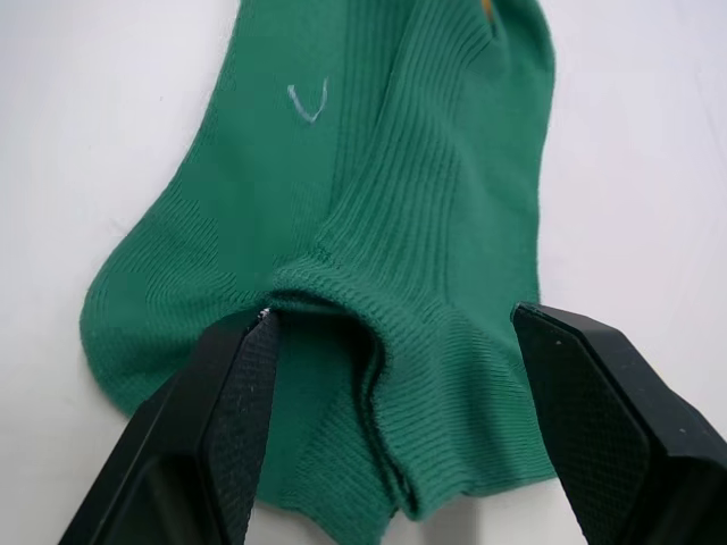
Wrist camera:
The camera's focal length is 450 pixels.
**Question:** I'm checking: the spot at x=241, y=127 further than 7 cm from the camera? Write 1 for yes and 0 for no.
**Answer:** 1

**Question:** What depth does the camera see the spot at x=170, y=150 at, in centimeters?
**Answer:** approximately 10.8 cm

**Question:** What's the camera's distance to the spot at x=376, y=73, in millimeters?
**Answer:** approximately 139 mm

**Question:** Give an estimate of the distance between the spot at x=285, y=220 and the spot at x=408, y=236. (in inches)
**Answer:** approximately 1.3 in

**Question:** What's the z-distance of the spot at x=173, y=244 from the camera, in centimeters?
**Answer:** approximately 9.8 cm

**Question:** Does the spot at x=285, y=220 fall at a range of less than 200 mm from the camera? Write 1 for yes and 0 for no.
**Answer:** 1

